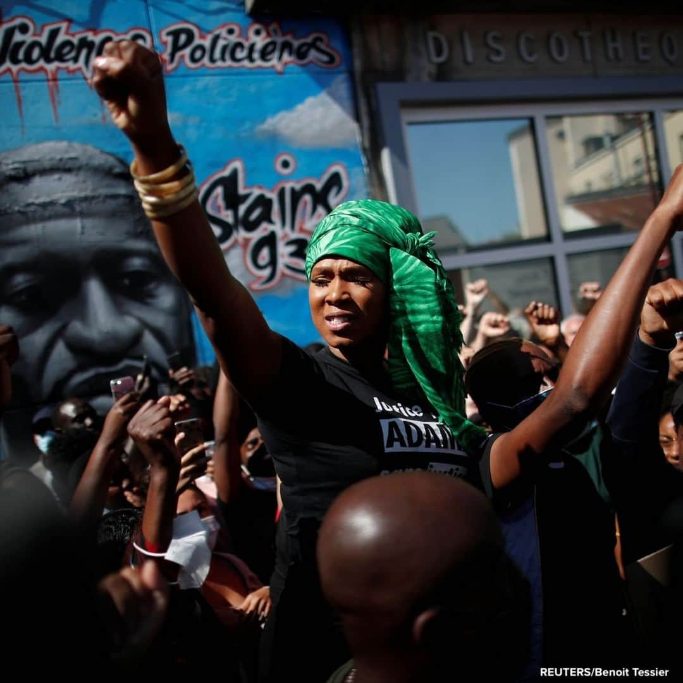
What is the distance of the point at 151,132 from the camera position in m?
1.12

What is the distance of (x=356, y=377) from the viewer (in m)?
1.63

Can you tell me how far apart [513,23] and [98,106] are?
3188 mm

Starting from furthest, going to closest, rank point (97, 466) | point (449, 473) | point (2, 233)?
point (2, 233) > point (97, 466) > point (449, 473)

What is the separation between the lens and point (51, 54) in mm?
4449

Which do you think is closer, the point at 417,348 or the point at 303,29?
the point at 417,348

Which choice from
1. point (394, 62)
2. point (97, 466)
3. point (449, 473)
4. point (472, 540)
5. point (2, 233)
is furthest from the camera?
point (394, 62)

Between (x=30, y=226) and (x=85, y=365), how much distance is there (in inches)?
35.6

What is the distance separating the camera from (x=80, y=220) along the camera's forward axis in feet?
14.6

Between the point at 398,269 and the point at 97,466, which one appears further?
the point at 97,466

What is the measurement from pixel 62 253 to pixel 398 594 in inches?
157

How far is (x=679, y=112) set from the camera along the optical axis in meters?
6.21

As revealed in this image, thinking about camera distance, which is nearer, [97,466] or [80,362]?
[97,466]

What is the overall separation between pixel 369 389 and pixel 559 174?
4770mm

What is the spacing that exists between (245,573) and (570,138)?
468cm

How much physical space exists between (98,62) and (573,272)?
205 inches

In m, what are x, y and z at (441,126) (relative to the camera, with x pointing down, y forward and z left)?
(-1.63, 5.44, -0.75)

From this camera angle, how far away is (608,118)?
6.05m

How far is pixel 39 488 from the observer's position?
3.51 feet

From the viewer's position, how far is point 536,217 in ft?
18.9

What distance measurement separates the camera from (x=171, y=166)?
1.17 metres

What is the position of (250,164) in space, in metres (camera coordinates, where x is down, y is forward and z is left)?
(-1.19, 4.84, 0.61)

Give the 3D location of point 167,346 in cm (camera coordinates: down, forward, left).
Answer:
(3, 457, 110)
